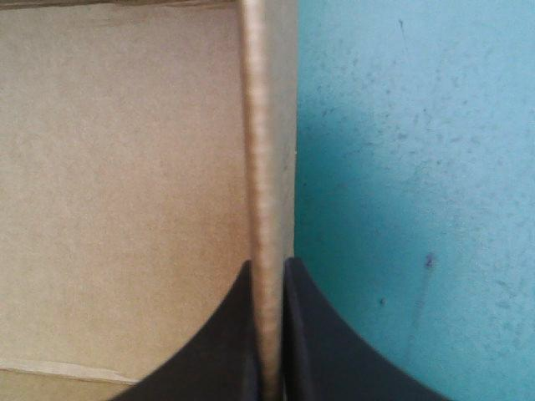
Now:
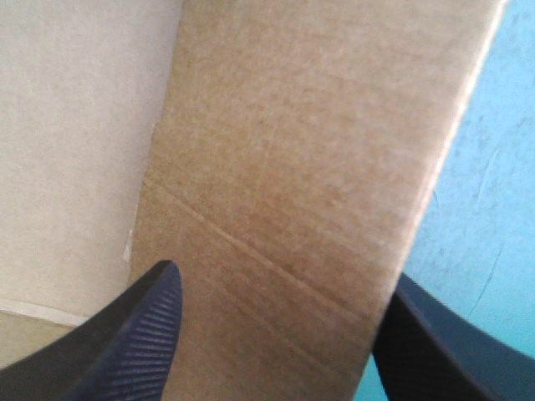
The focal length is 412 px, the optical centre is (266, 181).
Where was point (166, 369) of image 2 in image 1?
on the gripper
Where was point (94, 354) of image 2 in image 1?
on the gripper
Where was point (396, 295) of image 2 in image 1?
on the gripper
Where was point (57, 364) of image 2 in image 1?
on the gripper
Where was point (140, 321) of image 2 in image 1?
on the gripper
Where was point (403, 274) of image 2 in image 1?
on the gripper
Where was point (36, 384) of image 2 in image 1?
on the gripper
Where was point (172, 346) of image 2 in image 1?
on the gripper
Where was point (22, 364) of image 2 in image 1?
on the gripper
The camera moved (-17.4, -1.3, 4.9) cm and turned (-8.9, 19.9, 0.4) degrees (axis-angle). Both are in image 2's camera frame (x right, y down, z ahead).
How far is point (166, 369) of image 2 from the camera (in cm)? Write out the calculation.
Match in image 1: it moves with the camera, so can't triangulate
Depth by eye ≈ 10.8 cm
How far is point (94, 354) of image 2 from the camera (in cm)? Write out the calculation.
Match in image 1: it moves with the camera, so can't triangulate
Depth by eye ≈ 7.3 cm
